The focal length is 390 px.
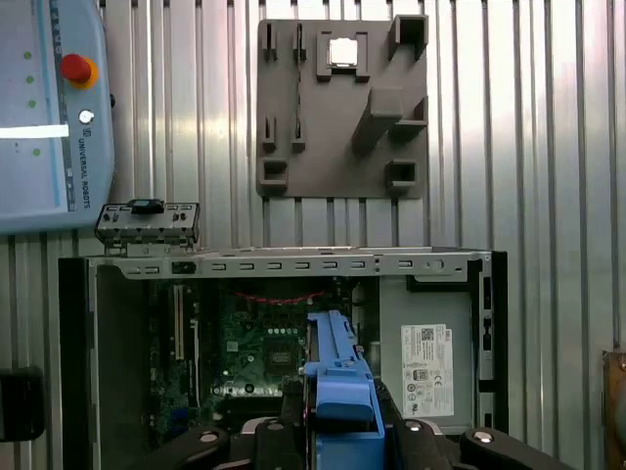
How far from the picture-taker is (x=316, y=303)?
0.46 metres

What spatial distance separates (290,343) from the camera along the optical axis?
462 mm

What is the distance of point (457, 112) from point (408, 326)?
0.973 ft

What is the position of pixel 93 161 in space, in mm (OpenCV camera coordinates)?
(-249, -89, 434)

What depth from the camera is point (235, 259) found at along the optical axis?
0.31 m

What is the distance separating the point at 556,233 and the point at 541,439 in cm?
25.9

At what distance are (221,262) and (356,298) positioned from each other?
0.21m

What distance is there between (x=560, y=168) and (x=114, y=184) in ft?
1.82

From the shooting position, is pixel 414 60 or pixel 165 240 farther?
pixel 414 60

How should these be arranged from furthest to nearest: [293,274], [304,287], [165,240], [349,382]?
[304,287]
[165,240]
[293,274]
[349,382]

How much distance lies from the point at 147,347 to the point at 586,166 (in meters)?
0.58

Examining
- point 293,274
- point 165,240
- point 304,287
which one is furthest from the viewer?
point 304,287

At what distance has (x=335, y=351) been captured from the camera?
0.578 ft

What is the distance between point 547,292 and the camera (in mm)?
481

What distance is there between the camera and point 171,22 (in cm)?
47.6

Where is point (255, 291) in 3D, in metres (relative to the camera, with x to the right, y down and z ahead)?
(-0.067, 0.061, 0.455)

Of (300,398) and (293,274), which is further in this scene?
(293,274)

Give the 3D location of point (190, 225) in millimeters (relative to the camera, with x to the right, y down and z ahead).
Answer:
(-109, -12, 344)

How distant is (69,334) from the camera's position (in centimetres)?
30.6

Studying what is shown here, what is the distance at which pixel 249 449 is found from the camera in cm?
10.5

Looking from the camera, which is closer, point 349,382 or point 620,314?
point 349,382

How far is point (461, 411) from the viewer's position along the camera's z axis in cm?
32.2

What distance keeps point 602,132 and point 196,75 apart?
513mm
